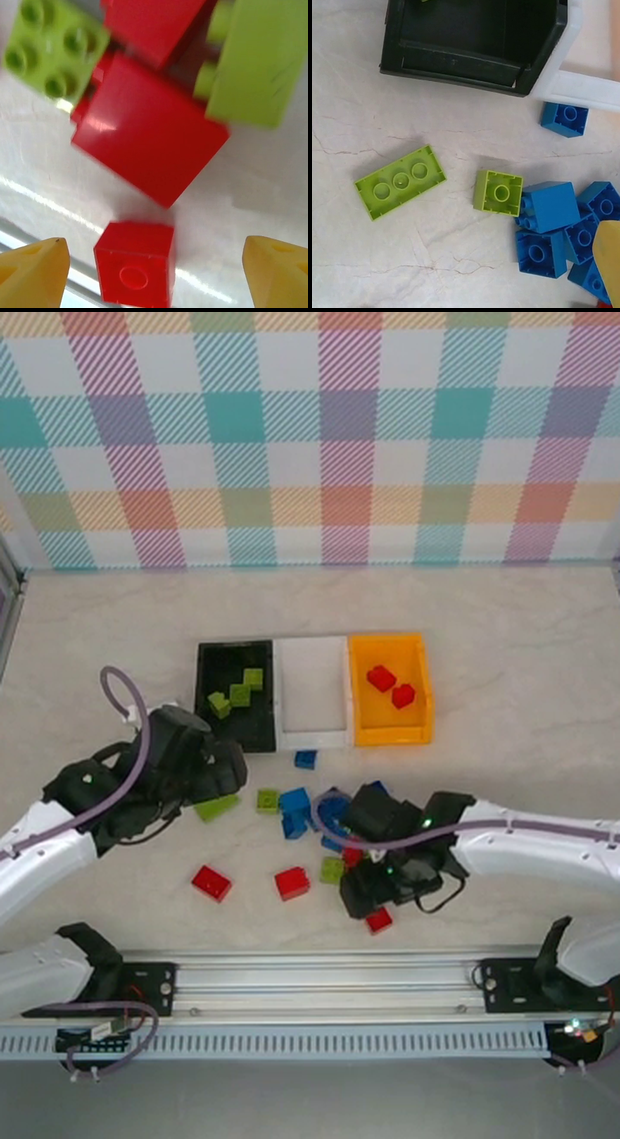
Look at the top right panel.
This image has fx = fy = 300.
Q: The small lime brick at (x=497, y=193): left or right of the hand?
A: From what I can see, right.
Q: Sighting down the gripper, is the black bin at (x=459, y=66) within 38 millimetres of that line?
A: Yep.
Q: Could you tell me how far to the left or right the long lime brick at (x=400, y=181) is from the fingers?
A: It comes to 30 millimetres left.
